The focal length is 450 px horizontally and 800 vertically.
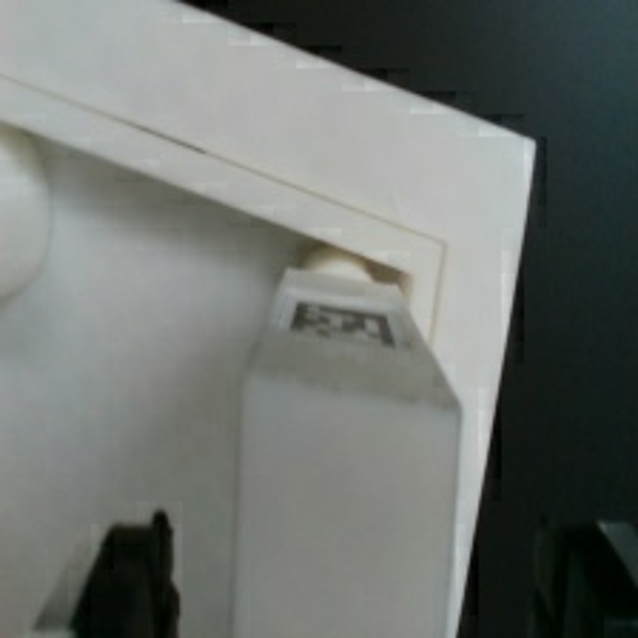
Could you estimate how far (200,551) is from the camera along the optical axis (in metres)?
0.168

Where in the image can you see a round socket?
(340, 266)

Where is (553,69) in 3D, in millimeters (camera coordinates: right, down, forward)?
(77, -46, 151)

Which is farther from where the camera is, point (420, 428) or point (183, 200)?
point (183, 200)

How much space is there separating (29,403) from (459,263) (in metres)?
0.151

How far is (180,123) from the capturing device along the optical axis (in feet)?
0.413

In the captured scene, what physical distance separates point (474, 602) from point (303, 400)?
0.138 meters

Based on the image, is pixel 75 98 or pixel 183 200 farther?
pixel 183 200

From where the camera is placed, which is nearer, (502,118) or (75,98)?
(75,98)

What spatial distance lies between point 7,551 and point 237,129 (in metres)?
0.131

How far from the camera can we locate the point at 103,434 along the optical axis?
0.534 feet

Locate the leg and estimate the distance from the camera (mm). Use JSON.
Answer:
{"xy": [348, 471], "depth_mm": 64}

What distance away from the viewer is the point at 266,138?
0.127 meters

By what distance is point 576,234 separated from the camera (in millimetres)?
157

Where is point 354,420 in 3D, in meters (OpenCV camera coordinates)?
(0.004, 0.008, 0.063)

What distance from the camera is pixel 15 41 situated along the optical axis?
0.405 feet

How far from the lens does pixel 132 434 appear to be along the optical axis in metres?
0.163

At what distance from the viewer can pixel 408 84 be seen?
5.95 inches
